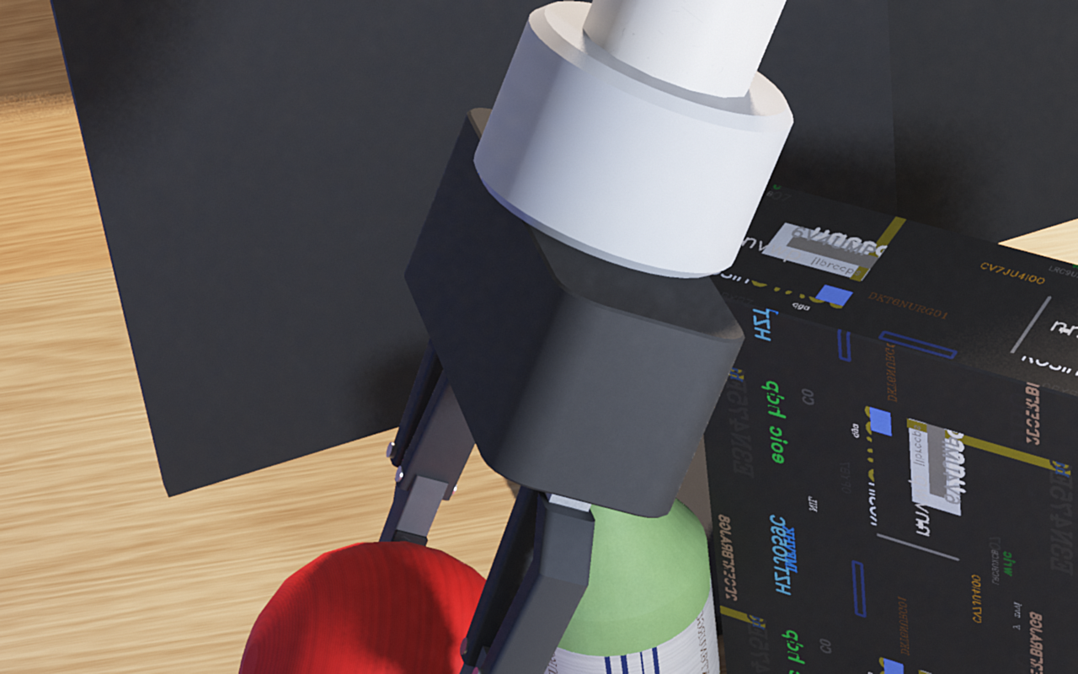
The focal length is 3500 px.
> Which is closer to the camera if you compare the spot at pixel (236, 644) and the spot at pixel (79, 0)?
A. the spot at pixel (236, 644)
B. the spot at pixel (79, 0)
B
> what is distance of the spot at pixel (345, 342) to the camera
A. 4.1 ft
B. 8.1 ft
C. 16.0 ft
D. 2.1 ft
A
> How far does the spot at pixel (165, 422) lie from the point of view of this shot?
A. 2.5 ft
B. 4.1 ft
B
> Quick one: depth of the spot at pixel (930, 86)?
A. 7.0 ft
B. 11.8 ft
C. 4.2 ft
C
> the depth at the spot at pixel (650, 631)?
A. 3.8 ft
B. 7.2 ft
A
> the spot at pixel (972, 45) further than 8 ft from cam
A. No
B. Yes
A
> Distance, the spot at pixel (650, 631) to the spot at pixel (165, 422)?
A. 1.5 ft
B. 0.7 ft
B
